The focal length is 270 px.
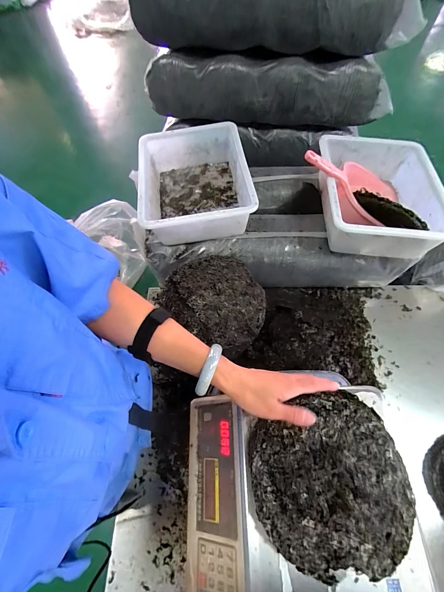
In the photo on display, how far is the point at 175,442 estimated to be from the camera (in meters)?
0.66

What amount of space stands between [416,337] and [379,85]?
84.9cm

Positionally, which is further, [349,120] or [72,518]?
[349,120]

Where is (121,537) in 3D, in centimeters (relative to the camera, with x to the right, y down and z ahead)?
(-21.7, 52.0, 58.6)

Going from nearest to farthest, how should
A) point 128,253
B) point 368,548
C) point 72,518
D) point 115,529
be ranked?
1. point 72,518
2. point 368,548
3. point 115,529
4. point 128,253

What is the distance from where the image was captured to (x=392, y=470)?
1.193 feet

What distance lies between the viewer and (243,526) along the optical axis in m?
0.38

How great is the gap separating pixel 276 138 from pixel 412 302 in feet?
2.67

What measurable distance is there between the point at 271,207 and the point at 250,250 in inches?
8.38

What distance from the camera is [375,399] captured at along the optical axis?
42.8cm

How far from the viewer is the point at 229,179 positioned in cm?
82.2

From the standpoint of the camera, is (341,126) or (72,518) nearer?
(72,518)

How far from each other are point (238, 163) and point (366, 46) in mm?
645

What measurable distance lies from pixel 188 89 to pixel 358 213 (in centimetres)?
76.5

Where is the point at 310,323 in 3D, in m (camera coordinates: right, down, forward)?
(0.229, 0.072, 0.701)

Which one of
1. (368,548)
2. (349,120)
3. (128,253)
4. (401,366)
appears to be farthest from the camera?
(128,253)

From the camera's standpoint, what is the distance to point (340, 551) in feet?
1.07

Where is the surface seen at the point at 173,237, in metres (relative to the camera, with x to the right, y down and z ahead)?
(-0.122, -0.148, 0.683)

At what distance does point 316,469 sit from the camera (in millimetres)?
355

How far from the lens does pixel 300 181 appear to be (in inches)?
33.24

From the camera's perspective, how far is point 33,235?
9.07 inches

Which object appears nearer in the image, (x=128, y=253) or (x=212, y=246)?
(x=212, y=246)

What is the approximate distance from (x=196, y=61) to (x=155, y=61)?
14.7 cm
